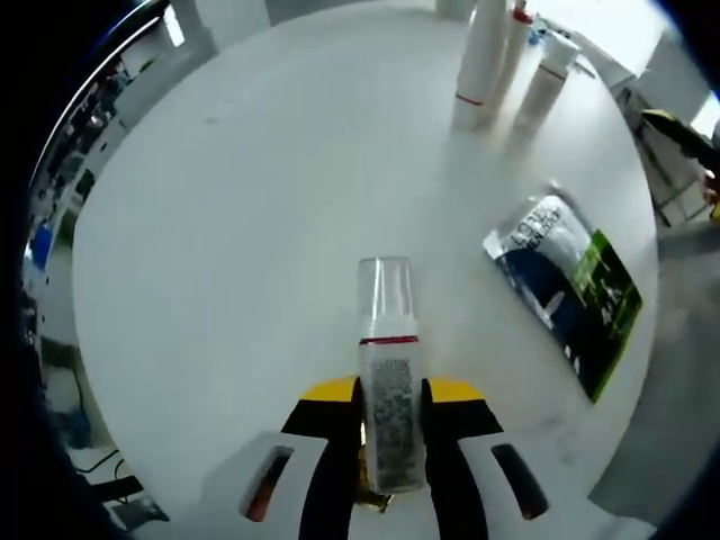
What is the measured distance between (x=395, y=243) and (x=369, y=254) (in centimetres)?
1.8

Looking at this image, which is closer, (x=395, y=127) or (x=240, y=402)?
(x=240, y=402)

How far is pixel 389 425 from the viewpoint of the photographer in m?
0.091

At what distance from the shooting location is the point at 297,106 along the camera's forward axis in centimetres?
19.7

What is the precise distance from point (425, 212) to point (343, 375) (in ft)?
0.376

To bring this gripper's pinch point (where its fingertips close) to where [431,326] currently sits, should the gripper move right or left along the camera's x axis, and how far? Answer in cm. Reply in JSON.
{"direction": "right", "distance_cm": 2.9}

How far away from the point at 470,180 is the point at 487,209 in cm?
2.8

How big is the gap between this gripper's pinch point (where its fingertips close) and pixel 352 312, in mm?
36

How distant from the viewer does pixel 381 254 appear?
146 mm

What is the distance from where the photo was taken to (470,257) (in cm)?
14.5

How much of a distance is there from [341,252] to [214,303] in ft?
0.327

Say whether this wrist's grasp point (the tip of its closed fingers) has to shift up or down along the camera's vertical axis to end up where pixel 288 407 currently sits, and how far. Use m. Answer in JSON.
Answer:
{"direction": "down", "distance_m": 0.028}

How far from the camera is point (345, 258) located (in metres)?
0.145

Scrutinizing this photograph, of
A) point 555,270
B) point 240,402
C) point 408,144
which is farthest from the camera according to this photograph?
point 408,144

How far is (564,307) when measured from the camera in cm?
13.2

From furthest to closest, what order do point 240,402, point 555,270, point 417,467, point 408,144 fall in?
point 408,144 → point 555,270 → point 240,402 → point 417,467

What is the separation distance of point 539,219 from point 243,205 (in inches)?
9.05

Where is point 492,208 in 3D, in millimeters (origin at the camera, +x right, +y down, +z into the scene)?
(78, -49, 156)

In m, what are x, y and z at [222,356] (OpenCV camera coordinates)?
(-0.109, 0.053, 0.126)

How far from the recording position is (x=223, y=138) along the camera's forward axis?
188 mm

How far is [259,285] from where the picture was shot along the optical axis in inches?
5.52

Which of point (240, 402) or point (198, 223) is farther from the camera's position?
point (198, 223)

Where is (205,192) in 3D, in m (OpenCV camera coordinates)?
(-0.166, -0.078, 0.165)

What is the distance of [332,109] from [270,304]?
0.192m

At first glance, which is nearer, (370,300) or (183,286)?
(370,300)

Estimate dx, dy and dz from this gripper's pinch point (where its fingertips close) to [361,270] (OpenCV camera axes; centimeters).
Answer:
(-1.0, -5.4, 0.1)

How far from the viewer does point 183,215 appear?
15.9 centimetres
